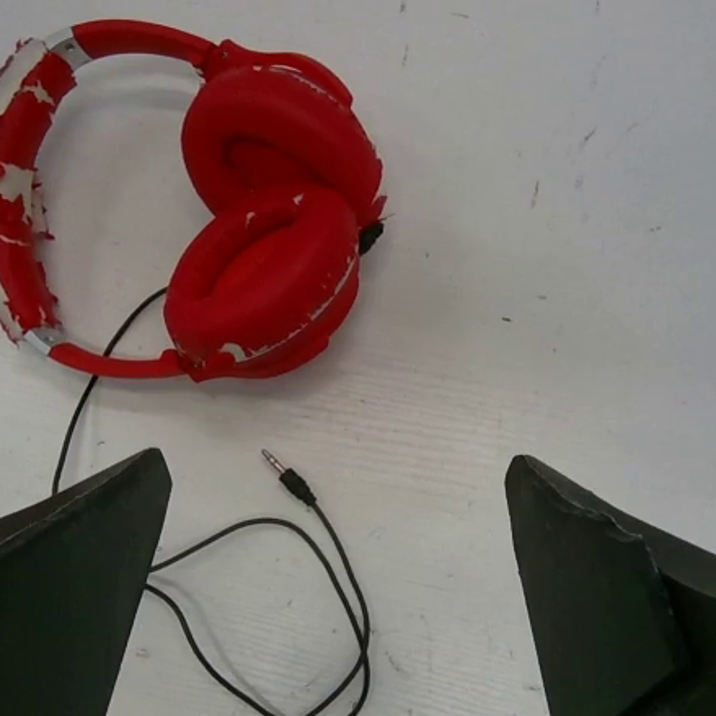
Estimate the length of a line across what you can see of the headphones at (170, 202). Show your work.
True span ≈ 15.7 cm
Edges: (134, 377), (205, 40)
Span in the image = √((205 - 134)² + (377 - 40)²) = 344 px
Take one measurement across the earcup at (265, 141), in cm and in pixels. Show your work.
True span ≈ 8.3 cm
Edges: (182, 134), (374, 151)
Span in the image = √((374 - 182)² + (151 - 134)²) = 193 px
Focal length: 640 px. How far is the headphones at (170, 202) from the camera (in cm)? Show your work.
Depth = focal length · true span / span in the image = 640 · 15.7 / 344 = 29.2 cm
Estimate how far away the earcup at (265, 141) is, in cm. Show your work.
Depth = focal length · true span / span in the image = 640 · 8.3 / 193 = 27.5 cm
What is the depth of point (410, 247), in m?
0.325
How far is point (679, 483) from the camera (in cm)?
30.4
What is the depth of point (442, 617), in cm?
29.6
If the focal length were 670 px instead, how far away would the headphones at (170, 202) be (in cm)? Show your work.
Depth = focal length · true span / span in the image = 670 · 15.7 / 344 = 30.6 cm
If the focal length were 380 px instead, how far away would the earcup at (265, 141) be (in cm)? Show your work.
Depth = focal length · true span / span in the image = 380 · 8.3 / 193 = 16.3 cm
